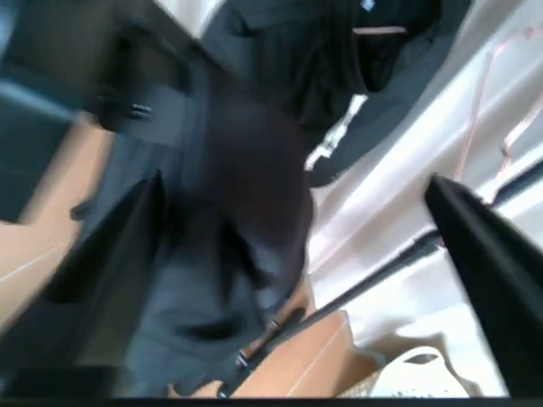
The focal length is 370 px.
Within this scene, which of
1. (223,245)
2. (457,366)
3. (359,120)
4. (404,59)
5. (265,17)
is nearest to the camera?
(223,245)

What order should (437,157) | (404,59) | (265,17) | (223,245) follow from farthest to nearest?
(437,157) → (404,59) → (265,17) → (223,245)

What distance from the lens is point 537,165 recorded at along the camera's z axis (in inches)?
16.18

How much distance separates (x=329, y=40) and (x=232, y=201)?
336 millimetres

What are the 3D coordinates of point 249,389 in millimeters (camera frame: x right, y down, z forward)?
(-67, 557, 1095)

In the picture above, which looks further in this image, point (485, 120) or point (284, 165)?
point (485, 120)

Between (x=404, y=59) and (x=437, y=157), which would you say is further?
(x=437, y=157)

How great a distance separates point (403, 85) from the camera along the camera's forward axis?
60.9cm

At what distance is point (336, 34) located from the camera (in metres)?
0.40

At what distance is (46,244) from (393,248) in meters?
1.00

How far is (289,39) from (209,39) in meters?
0.09

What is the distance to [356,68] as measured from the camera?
16.48 inches

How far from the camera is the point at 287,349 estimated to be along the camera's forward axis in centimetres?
119.7

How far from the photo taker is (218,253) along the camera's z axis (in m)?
0.14

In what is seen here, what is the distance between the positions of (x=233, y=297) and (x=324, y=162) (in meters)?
0.57

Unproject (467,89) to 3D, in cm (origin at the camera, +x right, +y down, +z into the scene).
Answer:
(34.1, -19.8, 64.0)

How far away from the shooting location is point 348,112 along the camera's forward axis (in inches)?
19.94

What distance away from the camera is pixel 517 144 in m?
0.63

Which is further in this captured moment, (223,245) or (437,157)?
(437,157)

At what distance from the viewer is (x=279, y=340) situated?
107.7 centimetres

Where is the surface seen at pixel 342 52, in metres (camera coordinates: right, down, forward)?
(0.079, -0.169, 0.412)

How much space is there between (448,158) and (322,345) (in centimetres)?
76.6

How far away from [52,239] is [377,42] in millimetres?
1071
